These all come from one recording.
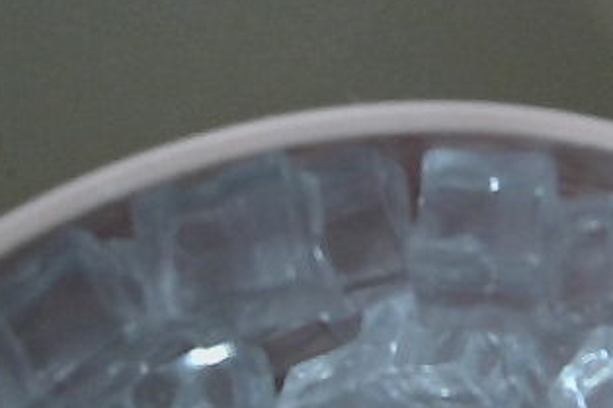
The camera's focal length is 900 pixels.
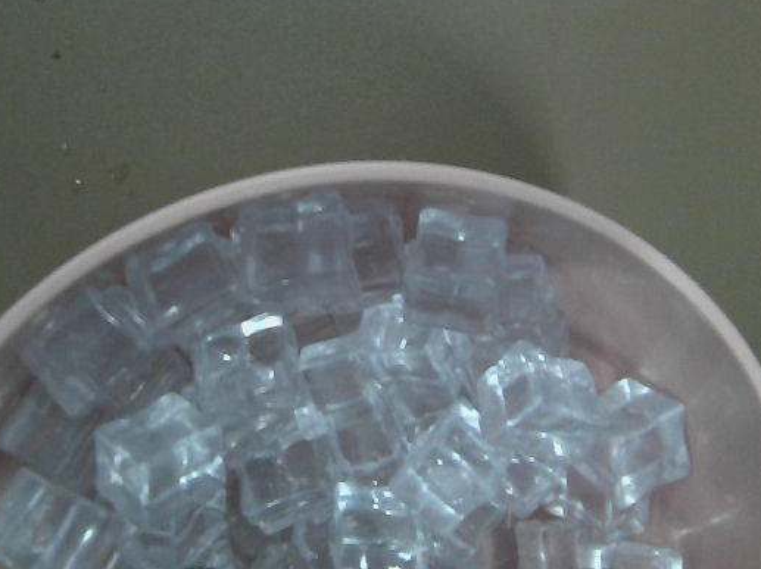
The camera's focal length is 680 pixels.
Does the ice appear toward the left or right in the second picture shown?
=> Left.
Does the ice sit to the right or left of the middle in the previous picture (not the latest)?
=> Right.
